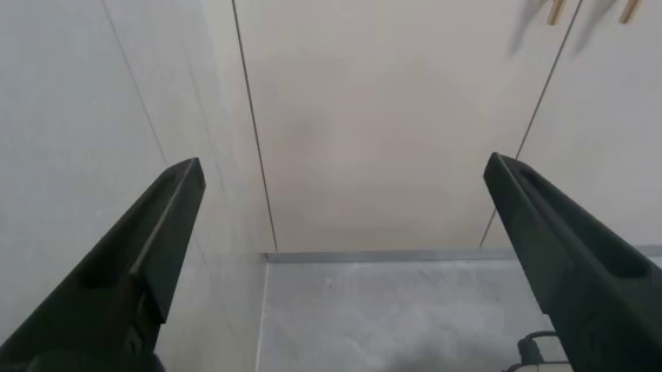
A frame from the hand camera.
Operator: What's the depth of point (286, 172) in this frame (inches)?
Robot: Depth: 23.1 inches.
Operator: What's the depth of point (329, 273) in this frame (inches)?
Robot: Depth: 32.5 inches.
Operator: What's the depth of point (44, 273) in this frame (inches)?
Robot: Depth: 6.7 inches.
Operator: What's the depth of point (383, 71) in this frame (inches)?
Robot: Depth: 18.3 inches.
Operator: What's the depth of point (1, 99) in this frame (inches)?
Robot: Depth: 5.8 inches.
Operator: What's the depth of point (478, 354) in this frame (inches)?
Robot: Depth: 27.8 inches.
